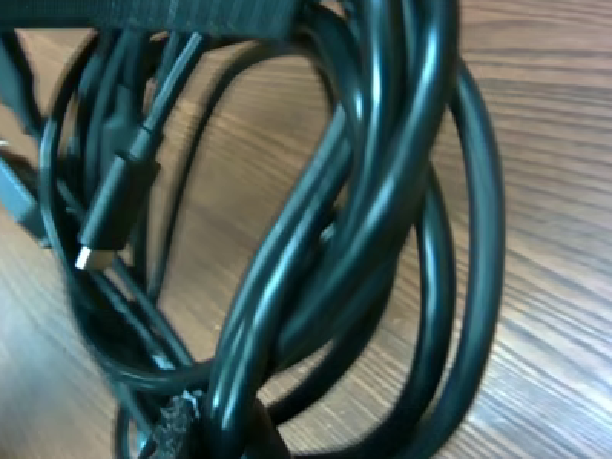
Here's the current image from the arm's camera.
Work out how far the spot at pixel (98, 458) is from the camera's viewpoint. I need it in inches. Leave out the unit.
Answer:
13.0
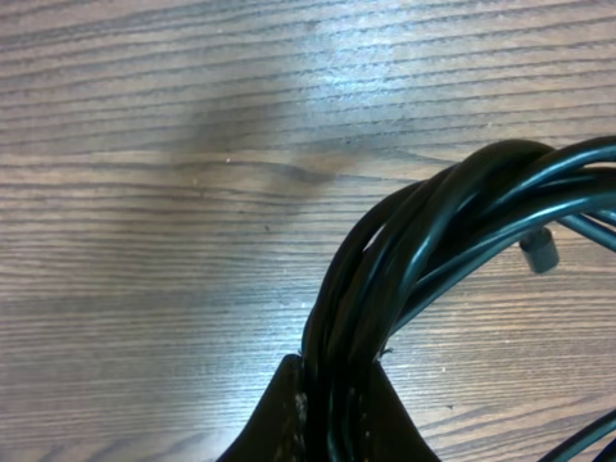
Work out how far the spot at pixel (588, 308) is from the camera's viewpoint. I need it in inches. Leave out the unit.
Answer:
9.7
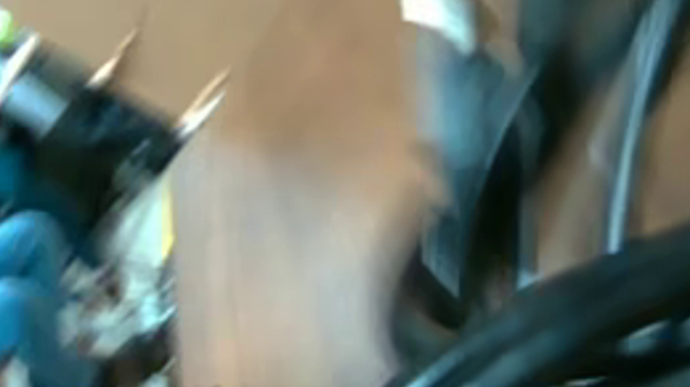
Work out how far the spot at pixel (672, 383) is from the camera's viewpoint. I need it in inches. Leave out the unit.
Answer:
2.6
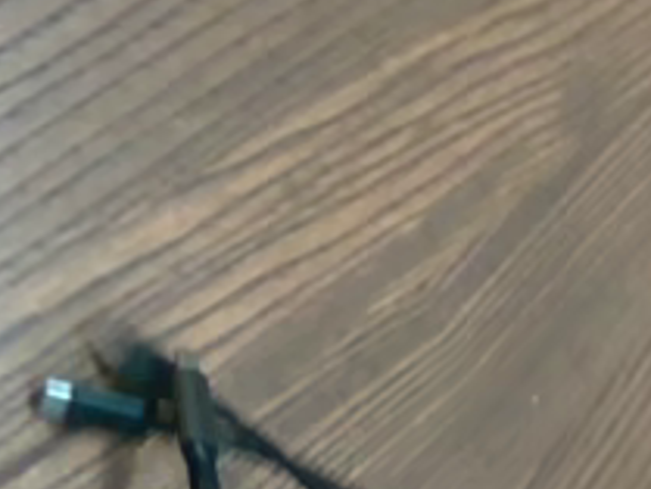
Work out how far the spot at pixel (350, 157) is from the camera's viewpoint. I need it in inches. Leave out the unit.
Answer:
13.4
